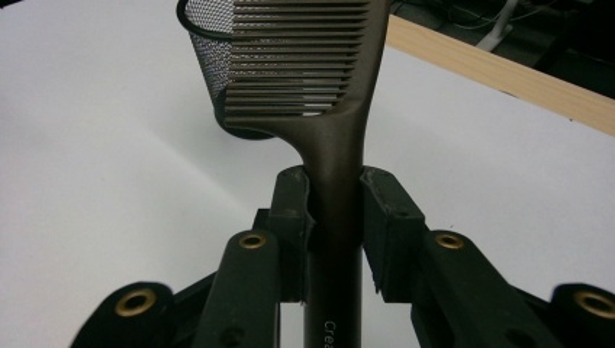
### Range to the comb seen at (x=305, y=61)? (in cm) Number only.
8.4

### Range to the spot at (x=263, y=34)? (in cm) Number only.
8.4

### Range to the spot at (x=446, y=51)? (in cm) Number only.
37.9

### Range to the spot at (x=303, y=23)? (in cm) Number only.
8.4

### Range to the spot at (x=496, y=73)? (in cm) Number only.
35.5

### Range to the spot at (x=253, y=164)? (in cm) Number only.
25.7

